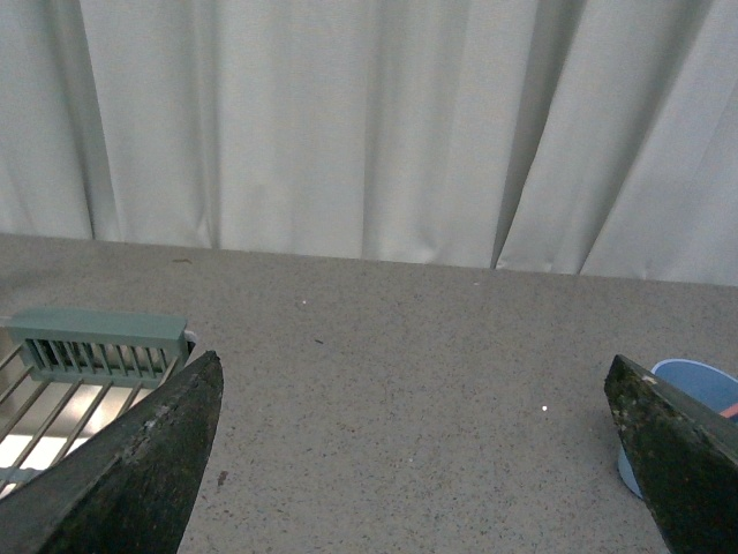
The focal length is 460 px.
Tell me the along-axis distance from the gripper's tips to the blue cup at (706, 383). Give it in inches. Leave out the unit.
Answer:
8.2
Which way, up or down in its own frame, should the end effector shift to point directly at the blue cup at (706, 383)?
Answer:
down
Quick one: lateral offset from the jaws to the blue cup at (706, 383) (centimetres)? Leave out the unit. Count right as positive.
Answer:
27.1
